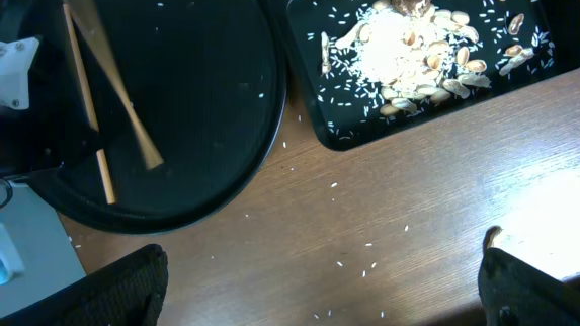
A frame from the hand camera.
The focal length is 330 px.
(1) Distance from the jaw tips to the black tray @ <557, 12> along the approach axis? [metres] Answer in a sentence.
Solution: The fingertips would come level with the black tray @ <557, 12> after a forward move of 0.274 metres.
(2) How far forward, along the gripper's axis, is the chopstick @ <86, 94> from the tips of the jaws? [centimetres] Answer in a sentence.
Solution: Only counting the approach direction, the chopstick @ <86, 94> is forward of the fingertip plane by 30.7 centimetres.
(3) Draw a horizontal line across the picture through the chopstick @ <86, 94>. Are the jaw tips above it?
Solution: No.
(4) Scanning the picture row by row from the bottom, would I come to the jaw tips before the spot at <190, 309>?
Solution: No.
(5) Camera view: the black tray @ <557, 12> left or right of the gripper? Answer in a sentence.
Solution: Relative to the gripper, the black tray @ <557, 12> is on the right.
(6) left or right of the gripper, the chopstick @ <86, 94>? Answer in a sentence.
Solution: To grasp the chopstick @ <86, 94>, the jaws have to slide left.
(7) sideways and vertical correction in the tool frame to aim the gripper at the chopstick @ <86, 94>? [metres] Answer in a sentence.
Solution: The sideways and vertical offset from the gripper's axis to the chopstick @ <86, 94> is 0.285 metres left and 0.039 metres down.
